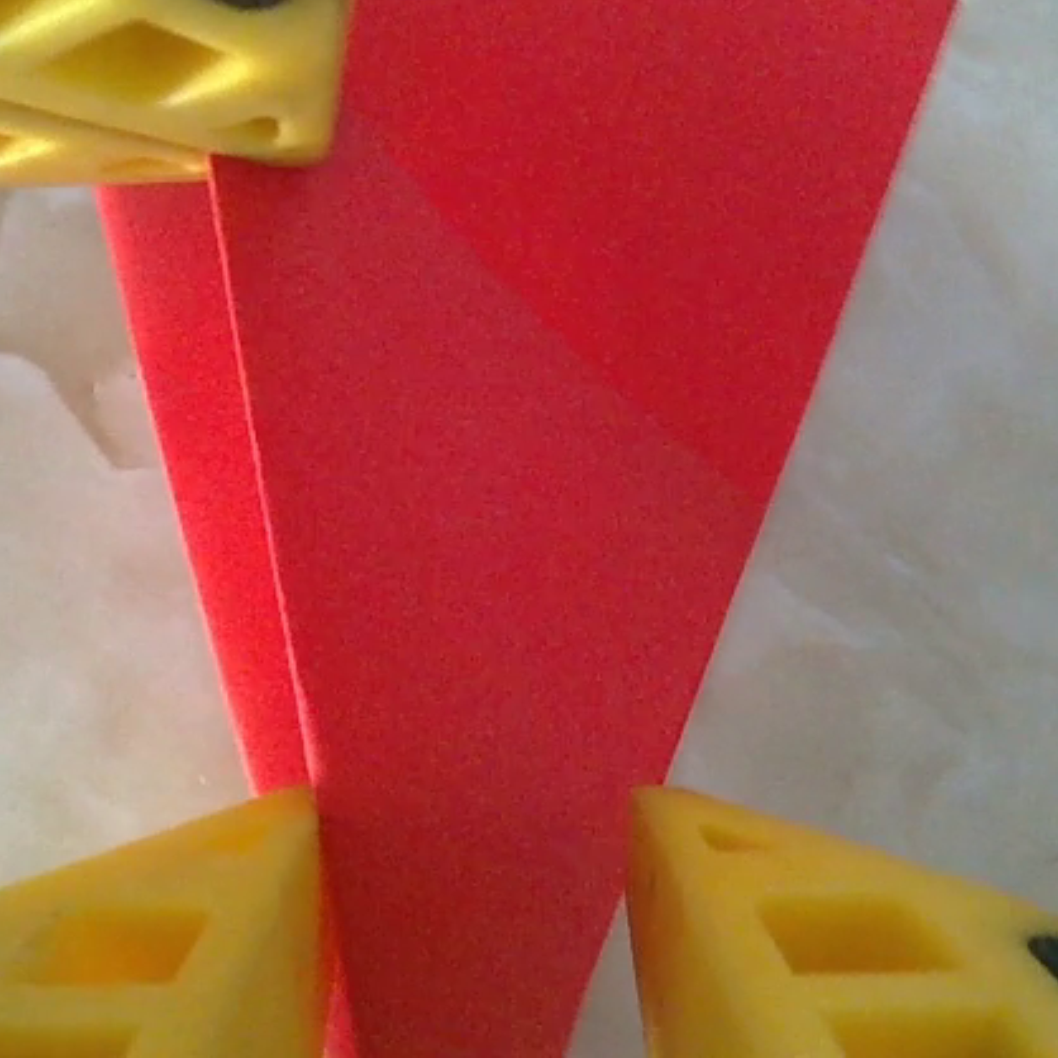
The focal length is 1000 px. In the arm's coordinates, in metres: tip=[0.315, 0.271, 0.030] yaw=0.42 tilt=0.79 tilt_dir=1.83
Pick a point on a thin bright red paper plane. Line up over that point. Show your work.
Thin bright red paper plane: pixel (484, 368)
Going straight down, the gripper lands at: (478, 835)
Gap right in the image ≈ 0.001 m
Gap up in the image ≈ 0.048 m
Image right, in the arm's axes = (cos(yaw), sin(yaw)) = (cos(0.42), sin(0.42)) = (0.913, 0.408)
Image up, in the arm's axes = (-sin(yaw), cos(yaw)) = (-0.408, 0.913)
Move = gap right · image right + gap up · image up = 0.001 · (0.913, 0.408) + 0.048 · (-0.408, 0.913) = (-0.019, 0.044) m
Target = tip + move = (0.315, 0.271) + (-0.019, 0.044) = (0.296, 0.315) m
Length of the move = √((-0.019)² + 0.044²) = 0.048 m
Lined up to begin with (within 0.02 m)? 0.048 ≥ 0.02, so no
